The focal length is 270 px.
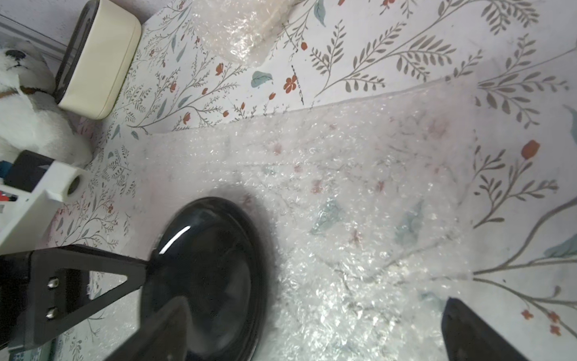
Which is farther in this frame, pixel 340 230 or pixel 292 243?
pixel 292 243

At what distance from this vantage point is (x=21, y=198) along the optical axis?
23.8cm

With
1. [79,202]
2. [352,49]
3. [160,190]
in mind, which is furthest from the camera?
[79,202]

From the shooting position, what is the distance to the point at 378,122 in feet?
0.629

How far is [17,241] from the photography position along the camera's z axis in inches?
9.00

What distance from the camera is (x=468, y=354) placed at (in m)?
0.079

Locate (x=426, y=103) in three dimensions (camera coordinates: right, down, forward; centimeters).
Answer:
(9.4, -4.9, 17.2)

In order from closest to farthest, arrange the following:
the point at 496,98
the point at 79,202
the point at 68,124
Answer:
1. the point at 496,98
2. the point at 68,124
3. the point at 79,202

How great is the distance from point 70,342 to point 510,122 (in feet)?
1.928

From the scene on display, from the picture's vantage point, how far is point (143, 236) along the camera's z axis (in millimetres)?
376

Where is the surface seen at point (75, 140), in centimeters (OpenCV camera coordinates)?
(-36.6, -6.8, 51.1)

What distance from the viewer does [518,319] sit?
0.414 ft

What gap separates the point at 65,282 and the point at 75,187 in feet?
0.252

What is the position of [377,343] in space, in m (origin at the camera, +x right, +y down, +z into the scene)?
(0.055, 0.092, 0.168)

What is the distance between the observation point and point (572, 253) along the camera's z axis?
0.117 meters

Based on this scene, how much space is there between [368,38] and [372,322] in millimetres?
196

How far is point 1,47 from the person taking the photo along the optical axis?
46.2 centimetres

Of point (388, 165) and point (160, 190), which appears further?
point (160, 190)

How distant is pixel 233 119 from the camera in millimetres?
304

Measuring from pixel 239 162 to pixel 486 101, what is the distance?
21.6 cm

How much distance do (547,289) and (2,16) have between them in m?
0.939

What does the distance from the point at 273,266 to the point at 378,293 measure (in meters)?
0.091

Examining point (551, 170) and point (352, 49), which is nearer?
point (551, 170)
